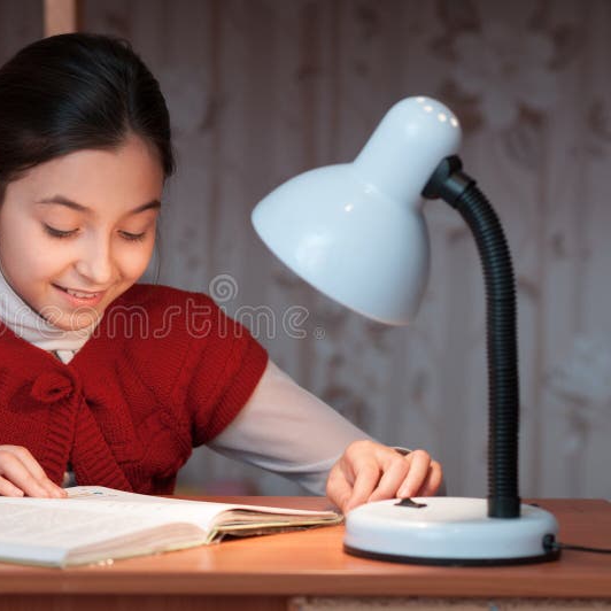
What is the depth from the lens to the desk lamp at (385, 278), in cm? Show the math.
Edge pixels: (402, 98), (535, 561)
Actual span parallel to the image plane: about 34.3 cm
Apparent span = sqrt((535 - 402)^2 + (561 - 98)^2) = 482 px
Focal length: about 2450 px
Depth = focal length * actual span / apparent span = 2450 * 34.3 / 482 = 174.3 cm
